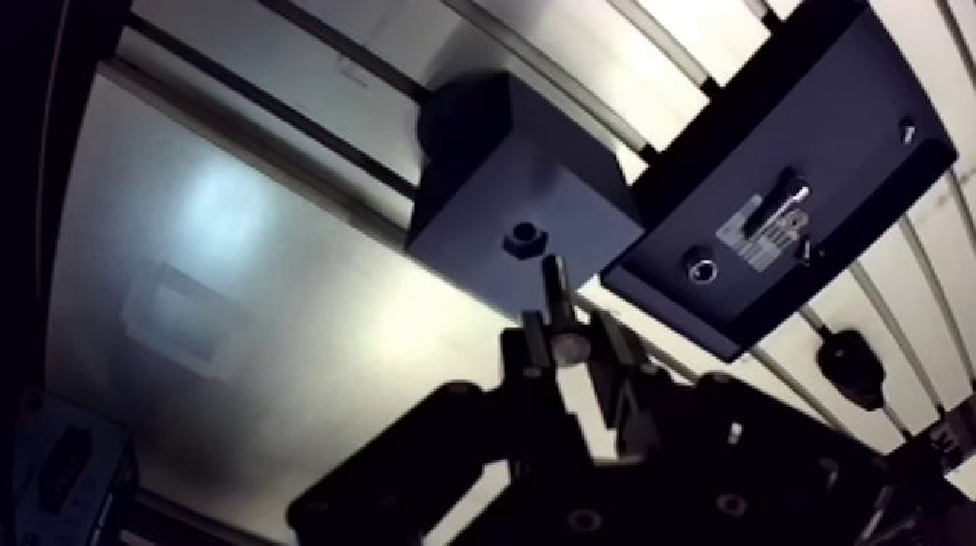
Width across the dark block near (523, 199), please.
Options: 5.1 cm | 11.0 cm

11.0 cm

